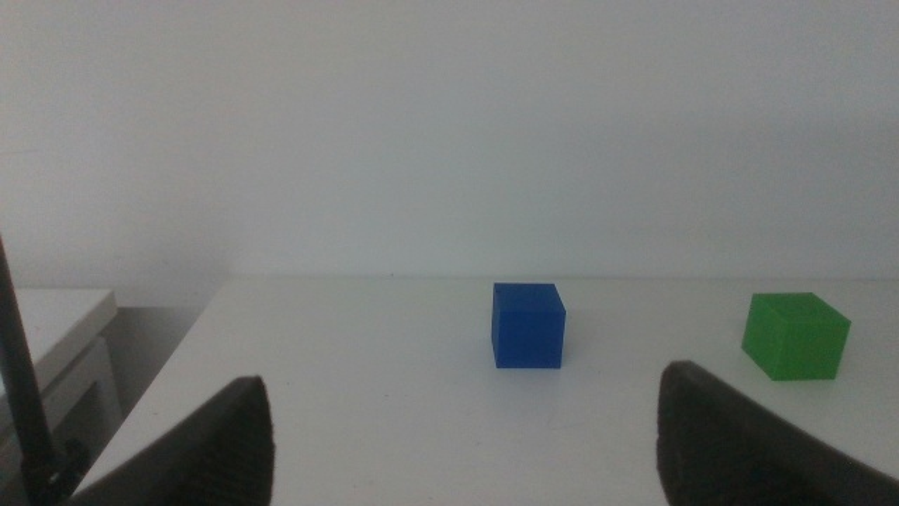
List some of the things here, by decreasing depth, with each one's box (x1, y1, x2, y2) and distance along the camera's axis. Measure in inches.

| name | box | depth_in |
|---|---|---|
| white cabinet | [0, 290, 122, 489] | 22.4 |
| blue cube | [492, 283, 566, 368] | 19.0 |
| black metal pole | [0, 236, 58, 503] | 18.8 |
| green cube | [742, 292, 851, 381] | 18.5 |

